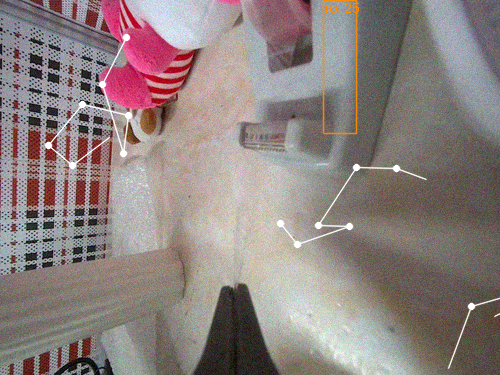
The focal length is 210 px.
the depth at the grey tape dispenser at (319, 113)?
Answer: 8.3 cm
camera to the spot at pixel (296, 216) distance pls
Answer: 12.4 cm
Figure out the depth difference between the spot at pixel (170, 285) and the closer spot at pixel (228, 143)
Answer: 4.1 cm
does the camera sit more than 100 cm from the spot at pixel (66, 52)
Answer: nope
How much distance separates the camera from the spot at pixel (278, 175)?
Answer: 13.3 cm
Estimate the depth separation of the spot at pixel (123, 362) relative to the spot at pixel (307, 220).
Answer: 27.1 cm
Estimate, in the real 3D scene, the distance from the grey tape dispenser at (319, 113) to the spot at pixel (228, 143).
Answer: 9.8 cm
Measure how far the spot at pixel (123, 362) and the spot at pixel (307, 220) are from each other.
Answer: 49.1 cm
